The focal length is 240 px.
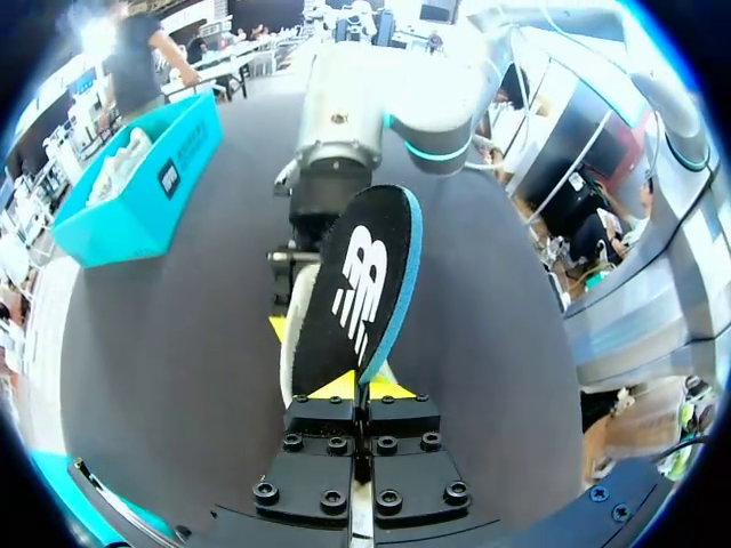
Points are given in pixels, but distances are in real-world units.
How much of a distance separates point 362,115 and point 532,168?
6.085 feet

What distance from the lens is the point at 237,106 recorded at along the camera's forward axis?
21.65 inches

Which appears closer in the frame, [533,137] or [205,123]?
[205,123]

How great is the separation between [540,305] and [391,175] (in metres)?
0.35

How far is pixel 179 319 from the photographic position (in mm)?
248

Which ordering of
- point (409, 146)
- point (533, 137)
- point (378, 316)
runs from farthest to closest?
point (533, 137) > point (409, 146) > point (378, 316)

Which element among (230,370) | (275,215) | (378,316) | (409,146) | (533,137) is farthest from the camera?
(533,137)

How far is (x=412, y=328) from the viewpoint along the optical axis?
281 mm

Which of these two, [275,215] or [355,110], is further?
[275,215]

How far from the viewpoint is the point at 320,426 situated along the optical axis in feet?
0.24

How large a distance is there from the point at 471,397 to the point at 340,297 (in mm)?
226

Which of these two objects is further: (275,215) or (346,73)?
(275,215)

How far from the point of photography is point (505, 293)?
318mm

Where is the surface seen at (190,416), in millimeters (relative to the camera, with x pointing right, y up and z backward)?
(-203, -160, -195)

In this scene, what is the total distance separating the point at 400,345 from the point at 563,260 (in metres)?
1.90

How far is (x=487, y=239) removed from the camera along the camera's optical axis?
364mm

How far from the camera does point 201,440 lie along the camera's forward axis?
0.18 meters

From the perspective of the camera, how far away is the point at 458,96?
0.19 metres

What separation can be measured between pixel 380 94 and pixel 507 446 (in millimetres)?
457

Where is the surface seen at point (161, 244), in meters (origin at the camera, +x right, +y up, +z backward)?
(-0.311, 0.053, -0.274)

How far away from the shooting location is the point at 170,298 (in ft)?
0.84

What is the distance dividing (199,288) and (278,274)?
14.2 centimetres

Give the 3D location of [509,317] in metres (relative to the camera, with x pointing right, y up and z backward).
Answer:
(0.211, -0.055, -0.300)
